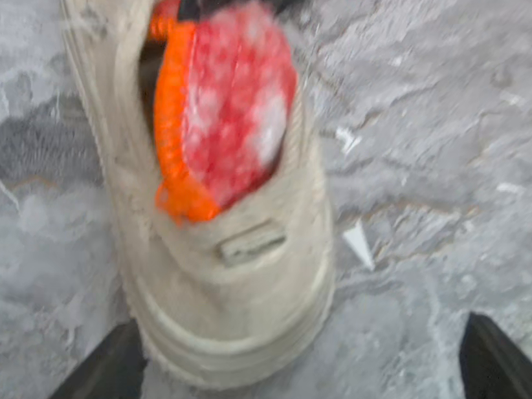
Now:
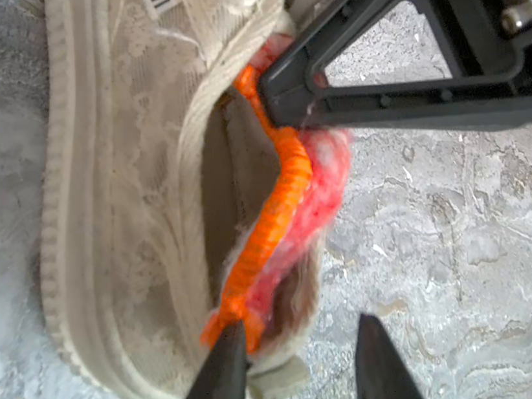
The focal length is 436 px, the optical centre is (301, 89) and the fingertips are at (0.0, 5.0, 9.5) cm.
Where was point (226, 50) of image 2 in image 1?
[130, 16]
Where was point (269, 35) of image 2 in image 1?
out of view
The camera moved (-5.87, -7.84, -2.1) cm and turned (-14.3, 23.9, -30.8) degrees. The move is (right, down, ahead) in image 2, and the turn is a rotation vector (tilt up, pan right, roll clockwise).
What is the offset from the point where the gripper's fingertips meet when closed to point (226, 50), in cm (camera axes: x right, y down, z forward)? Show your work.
Same point in image 1: (130, 16)
Lens distortion: small
Corrected for the turn = (130, 16) rotated by (14.3, -23.9, 30.8) degrees = (-34, -319)
Disparity in y = -319 - 50 = -369 px
Pixels from centre = -319 - 89 = -408 px
Depth = (focal length × move down - pixels from centre × move ahead) / disparity = (436 × (-7.84) - (-408) × (-2.1)) / (-369) = (-3418.24 - 856.8) / (-369) = -4275.04 / (-369) = 11.6 cm
Right of the camera = (x - centre x) × depth / focal length = (226 - 301) × 11.6 / 436 = -2.0 cm
Down from the camera = (y - centre y) × depth / focal length = (50 - 89) × 11.6 / 436 = -1.0 cm
From the fingertips = (right, down, depth) - fingertips = (-2.0, -1.0, 11.6) - (0.0, 5.0, 9.5) = (-2.0, -6.0, 2.1) cm
If I closed now, would that point be between the fingertips? no
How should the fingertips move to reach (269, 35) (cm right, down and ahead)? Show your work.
Same point in image 1: out of view, so can't triangulate
Estimated depth ≈ 12.6 cm
Right of the camera = (x - centre x) × depth / focal length = (269 - 301) × 12.6 / 436 = -0.9 cm
Down from the camera = (y - centre y) × depth / focal length = (35 - 89) × 12.6 / 436 = -1.6 cm
From the fingertips = (right, down, depth) - fingertips = (-0.9, -1.6, 12.6) - (0.0, 5.0, 9.5) = (-0.9, -6.6, 3.1) cm
If I closed now, would that point be between the fingertips? no
